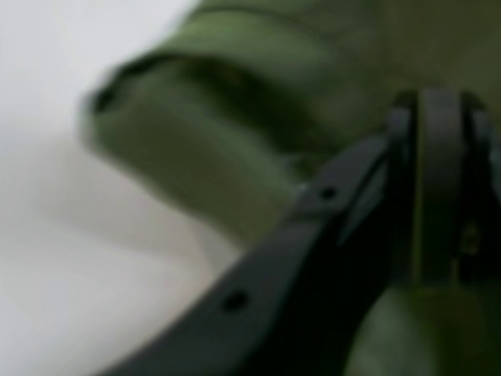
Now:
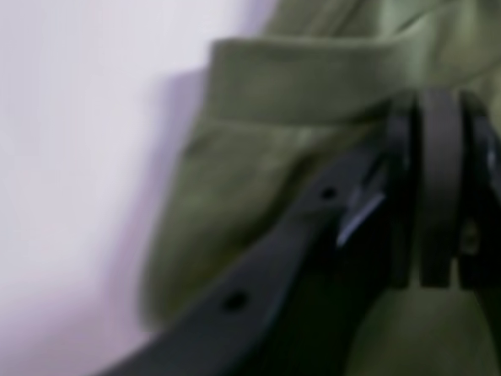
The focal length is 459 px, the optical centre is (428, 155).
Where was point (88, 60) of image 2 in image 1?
[148, 30]
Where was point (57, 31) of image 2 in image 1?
[130, 14]
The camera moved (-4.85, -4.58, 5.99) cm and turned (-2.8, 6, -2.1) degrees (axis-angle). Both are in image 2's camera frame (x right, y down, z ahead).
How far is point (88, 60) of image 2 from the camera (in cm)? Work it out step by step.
Match in image 1: (148, 30)
Lens distortion: small
With the camera's turn undone = (148, 30) rotated by (2.8, -6, 2.1) degrees = (78, -17)
Shift in y = -17 - 60 = -77 px
Pixels from centre = -17 - 155 = -172 px
Depth = (focal length * move down - pixels from centre * move ahead) / shift = (459 * (-4.58) - (-172) * 5.99) / (-77) = (-2102.22 - (-1030.28)) / (-77) = -1071.94 / (-77) = 13.9 cm
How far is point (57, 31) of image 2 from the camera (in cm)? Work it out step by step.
Match in image 1: (130, 14)
Lens distortion: small
With the camera's turn undone = (130, 14) rotated by (2.8, -6, 2.1) degrees = (57, -36)
Shift in y = -36 - 31 = -67 px
Pixels from centre = -36 - 155 = -191 px
Depth = (focal length * move down - pixels from centre * move ahead) / shift = (459 * (-4.58) - (-191) * 5.99) / (-67) = (-2102.22 - (-1144.09)) / (-67) = -958.13 / (-67) = 14.3 cm
